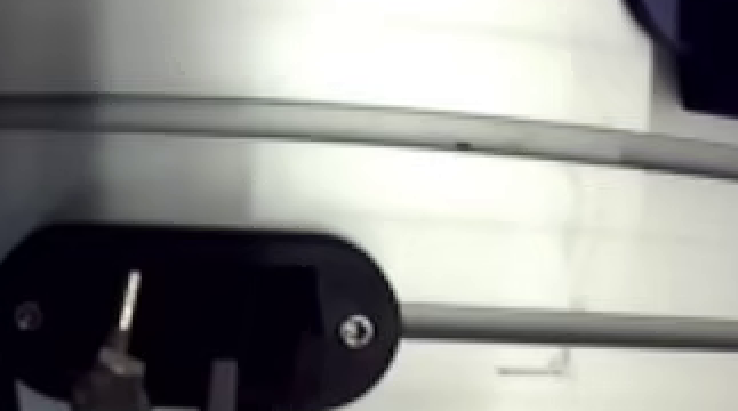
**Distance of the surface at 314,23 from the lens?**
It's roughly 21.3 centimeters from the lens.

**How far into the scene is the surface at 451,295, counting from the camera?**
22.8 centimeters.

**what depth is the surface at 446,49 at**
Its depth is about 21.9 centimeters.

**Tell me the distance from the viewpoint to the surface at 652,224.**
Somewhere near 23.3 centimeters.

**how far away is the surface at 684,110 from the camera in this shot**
It's about 22.9 centimeters away.

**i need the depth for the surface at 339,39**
Looks like 21.4 centimeters.

